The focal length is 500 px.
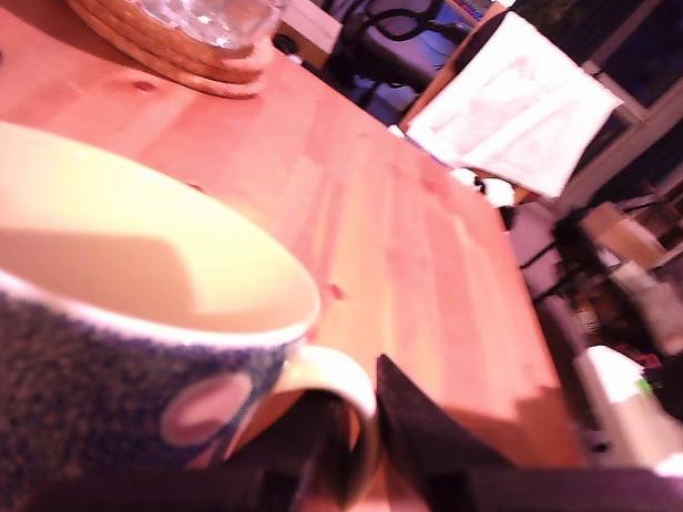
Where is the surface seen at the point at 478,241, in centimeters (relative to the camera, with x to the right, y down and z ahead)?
(15.2, -1.7, 55.3)

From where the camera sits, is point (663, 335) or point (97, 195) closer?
point (97, 195)

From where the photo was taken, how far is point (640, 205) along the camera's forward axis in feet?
9.809

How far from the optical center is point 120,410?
0.068 meters

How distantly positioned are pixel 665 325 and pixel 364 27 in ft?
6.048

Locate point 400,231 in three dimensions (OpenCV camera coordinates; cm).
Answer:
(5.4, -2.3, 45.3)

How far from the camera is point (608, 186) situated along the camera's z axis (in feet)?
12.405

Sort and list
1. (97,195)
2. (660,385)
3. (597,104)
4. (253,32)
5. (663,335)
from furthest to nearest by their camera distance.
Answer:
1. (663,335)
2. (597,104)
3. (660,385)
4. (253,32)
5. (97,195)

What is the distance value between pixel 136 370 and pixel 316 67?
1.984m

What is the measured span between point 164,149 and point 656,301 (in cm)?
222.9

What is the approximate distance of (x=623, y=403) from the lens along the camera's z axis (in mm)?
462

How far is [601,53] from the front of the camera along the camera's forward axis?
3.703 metres

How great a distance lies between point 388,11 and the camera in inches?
93.59

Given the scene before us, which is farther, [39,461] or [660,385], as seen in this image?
[660,385]

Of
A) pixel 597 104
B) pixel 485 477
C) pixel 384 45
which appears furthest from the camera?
pixel 384 45

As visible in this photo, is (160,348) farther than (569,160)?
No

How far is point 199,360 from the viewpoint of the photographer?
0.230 feet

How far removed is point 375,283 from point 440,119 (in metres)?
0.875

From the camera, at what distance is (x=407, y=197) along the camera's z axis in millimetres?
517

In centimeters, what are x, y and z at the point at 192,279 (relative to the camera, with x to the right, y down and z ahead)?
(-3.8, 0.6, 12.9)

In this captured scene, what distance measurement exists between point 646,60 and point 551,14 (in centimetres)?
77.7

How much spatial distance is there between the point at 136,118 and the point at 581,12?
4.121 m

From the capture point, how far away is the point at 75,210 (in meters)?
0.122
